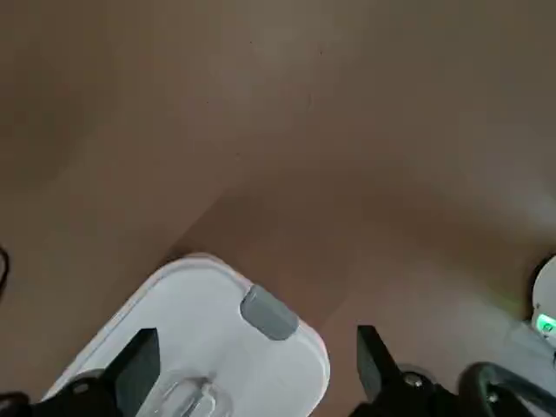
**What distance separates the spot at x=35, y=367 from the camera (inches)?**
The spot at x=35, y=367 sits about 18.8 inches away.

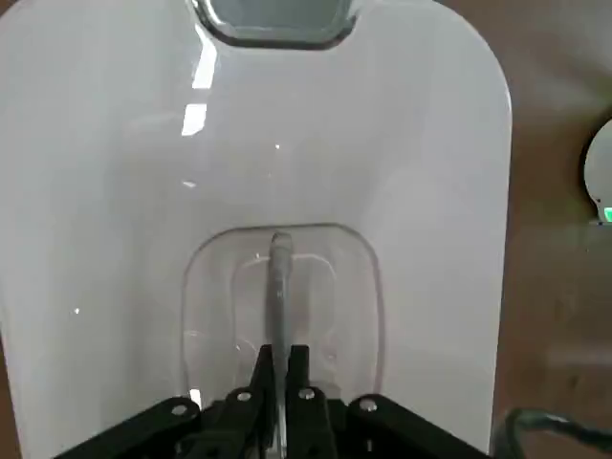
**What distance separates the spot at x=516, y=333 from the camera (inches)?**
The spot at x=516, y=333 sits about 22.7 inches away.

